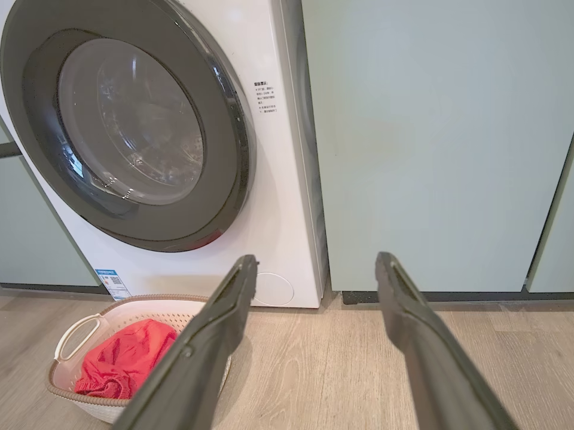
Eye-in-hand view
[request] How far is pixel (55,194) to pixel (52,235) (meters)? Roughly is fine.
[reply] about 0.15 meters
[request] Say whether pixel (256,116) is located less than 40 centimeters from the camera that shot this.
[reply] no
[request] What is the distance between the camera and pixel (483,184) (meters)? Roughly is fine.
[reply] about 0.48 meters
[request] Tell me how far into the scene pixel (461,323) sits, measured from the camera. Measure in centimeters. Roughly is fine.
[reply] about 63 centimeters
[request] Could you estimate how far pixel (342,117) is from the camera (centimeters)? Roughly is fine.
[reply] about 47 centimeters
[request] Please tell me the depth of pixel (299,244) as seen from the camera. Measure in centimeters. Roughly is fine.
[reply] about 61 centimeters
